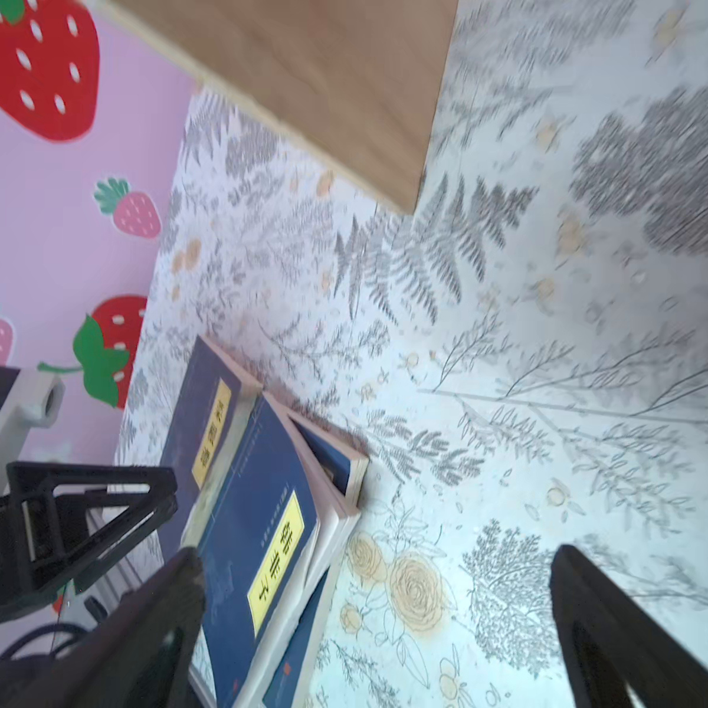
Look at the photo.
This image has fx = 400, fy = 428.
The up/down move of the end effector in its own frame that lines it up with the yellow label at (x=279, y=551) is 5.8 in down.
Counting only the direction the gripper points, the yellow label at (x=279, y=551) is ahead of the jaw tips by 4.7 in.
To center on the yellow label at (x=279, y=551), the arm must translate left.
